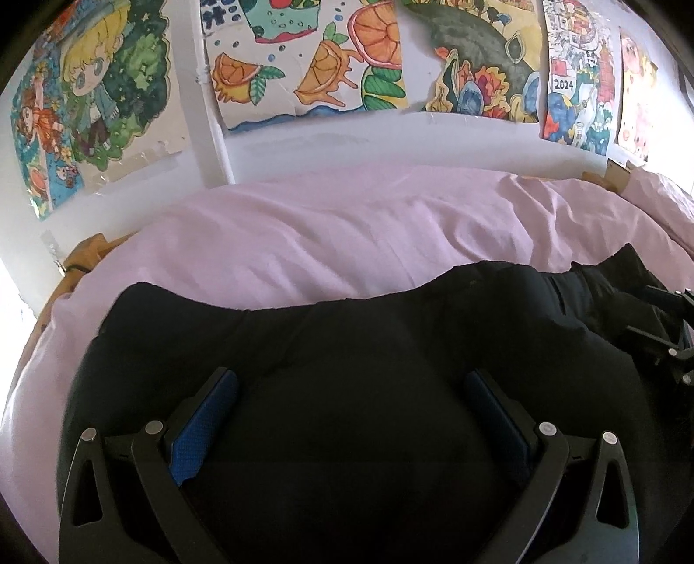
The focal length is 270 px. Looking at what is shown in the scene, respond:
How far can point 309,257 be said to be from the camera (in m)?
0.20

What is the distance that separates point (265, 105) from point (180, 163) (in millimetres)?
152

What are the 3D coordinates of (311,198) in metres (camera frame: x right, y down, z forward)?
(-0.034, -0.080, 0.246)

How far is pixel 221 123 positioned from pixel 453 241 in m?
0.32

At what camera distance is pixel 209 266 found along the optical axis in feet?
0.60

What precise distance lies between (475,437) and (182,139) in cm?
43.7

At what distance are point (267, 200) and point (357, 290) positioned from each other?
12.6 centimetres

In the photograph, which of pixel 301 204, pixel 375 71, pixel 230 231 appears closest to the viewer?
pixel 230 231

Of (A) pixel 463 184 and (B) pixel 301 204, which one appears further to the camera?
(A) pixel 463 184

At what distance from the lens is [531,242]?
0.794 ft

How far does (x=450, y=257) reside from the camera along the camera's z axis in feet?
0.74

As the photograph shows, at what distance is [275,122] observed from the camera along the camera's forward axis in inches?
11.88

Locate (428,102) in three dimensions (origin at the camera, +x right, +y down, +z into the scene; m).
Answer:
(0.117, -0.258, 0.310)

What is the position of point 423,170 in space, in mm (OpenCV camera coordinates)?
(98, -145, 317)

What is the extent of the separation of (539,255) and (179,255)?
347 millimetres

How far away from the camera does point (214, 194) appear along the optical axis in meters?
0.26

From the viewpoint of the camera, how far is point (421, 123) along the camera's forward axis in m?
0.33

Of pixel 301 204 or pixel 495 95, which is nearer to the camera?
pixel 301 204

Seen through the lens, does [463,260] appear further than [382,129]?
No

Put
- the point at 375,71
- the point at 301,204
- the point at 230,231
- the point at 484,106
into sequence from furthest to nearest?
the point at 484,106 > the point at 375,71 > the point at 301,204 > the point at 230,231

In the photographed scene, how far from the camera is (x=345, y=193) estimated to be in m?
0.26

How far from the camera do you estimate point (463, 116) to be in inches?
12.83

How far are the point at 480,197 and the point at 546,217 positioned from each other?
91 mm
